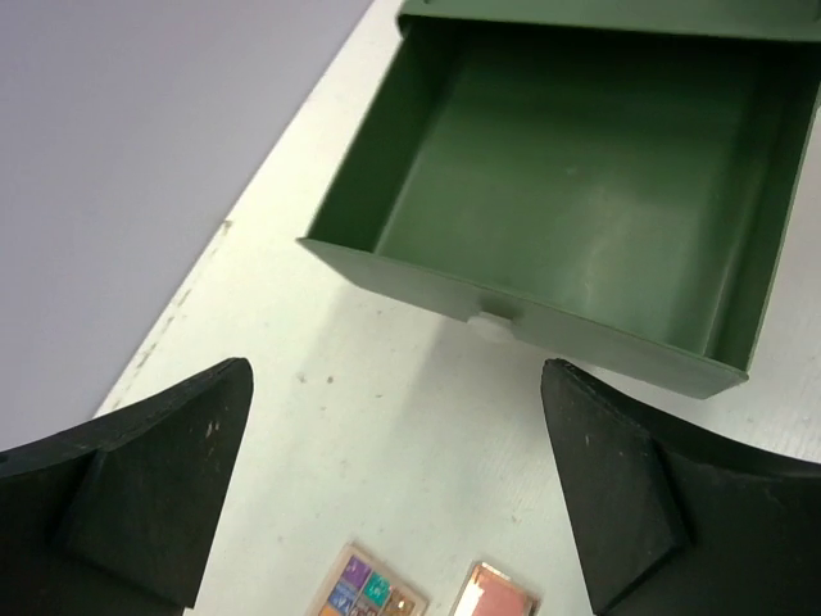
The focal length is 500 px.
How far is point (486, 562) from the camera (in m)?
0.340
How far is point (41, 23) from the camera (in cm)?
33.7
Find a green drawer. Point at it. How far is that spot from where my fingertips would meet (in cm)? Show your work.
Where the fingertips would meet: at (394, 370), depth ≈ 14.9 cm
Green drawer: at (583, 185), depth ≈ 25.8 cm
Forward = object depth - fingertip depth = 25.8 - 14.9 = 10.9 cm
Right of the fingertips ≈ 9.3 cm
Down from the fingertips ≈ -8.3 cm
Total distance = sqrt(forward^2 + right^2 + down^2) = sqrt(10.9^2 + 9.3^2 + (-8.3)^2) = 16.6 cm
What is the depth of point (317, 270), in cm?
46.8
